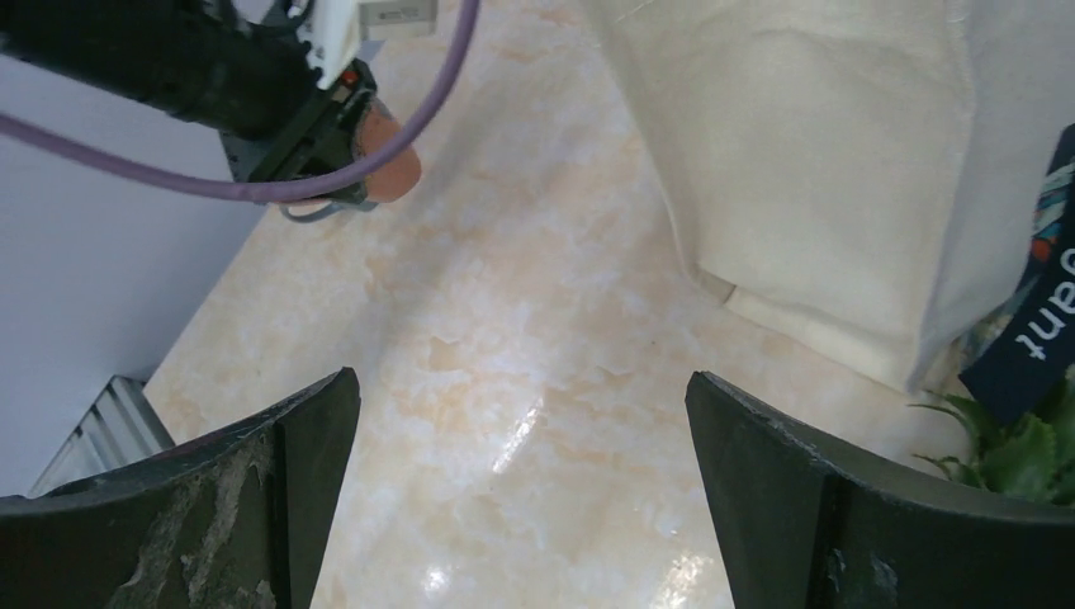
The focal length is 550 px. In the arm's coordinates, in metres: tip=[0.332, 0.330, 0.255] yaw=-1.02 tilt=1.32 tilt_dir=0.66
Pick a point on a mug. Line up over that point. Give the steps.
Mug: at (399, 176)
Going straight down, the gripper lands at: (679, 483)
Error right in the image ≈ -0.165 m
Error up in the image ≈ 0.219 m
Image right, in the arm's axes = (cos(yaw), sin(yaw)) = (cos(-1.02), sin(-1.02)) = (0.523, -0.852)
Image up, in the arm's axes = (-sin(yaw), cos(yaw)) = (0.852, 0.523)
Move = error right * image right + error up * image up = -0.165 * (0.523, -0.852) + 0.219 * (0.852, 0.523) = (0.100, 0.255) m
New position = tip + move = (0.332, 0.330) + (0.100, 0.255) = (0.432, 0.585) m
Distance to move = sqrt(0.100^2 + 0.255^2) = 0.274 m
Lined up before the move (within 0.02 m)? 0.274 >= 0.02, so no
